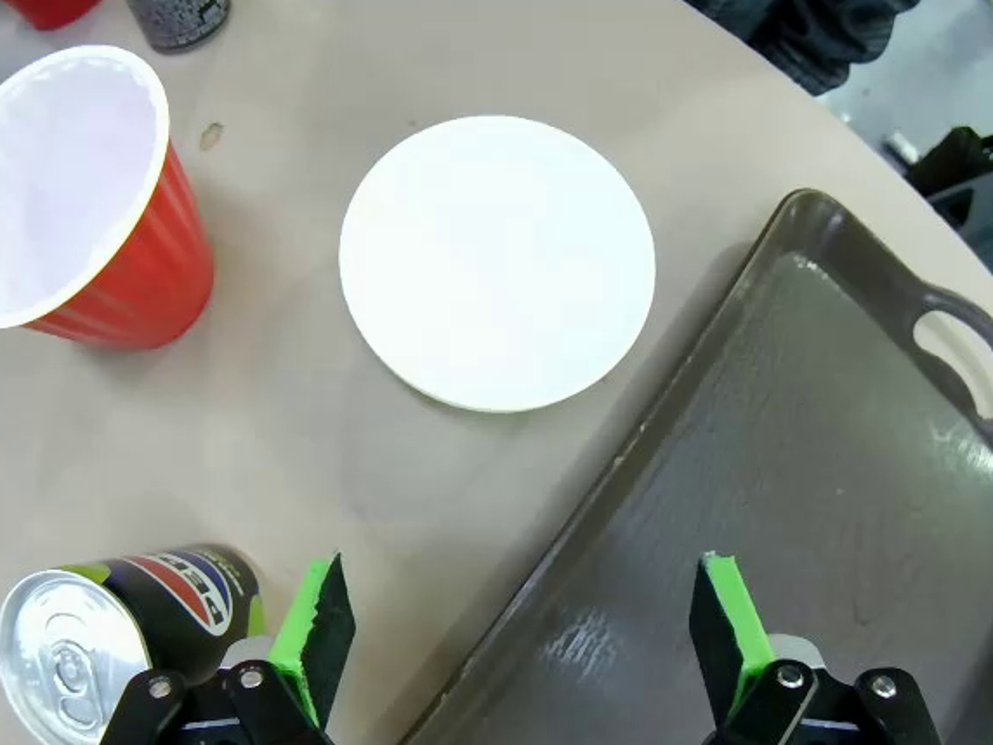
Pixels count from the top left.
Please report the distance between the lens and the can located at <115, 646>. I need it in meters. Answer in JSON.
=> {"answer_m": 0.120}
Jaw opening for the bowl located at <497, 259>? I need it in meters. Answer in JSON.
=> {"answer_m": 0.112}
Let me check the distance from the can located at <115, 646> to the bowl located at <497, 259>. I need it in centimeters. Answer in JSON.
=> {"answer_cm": 17.0}
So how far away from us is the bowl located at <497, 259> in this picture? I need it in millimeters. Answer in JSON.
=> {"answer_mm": 217}
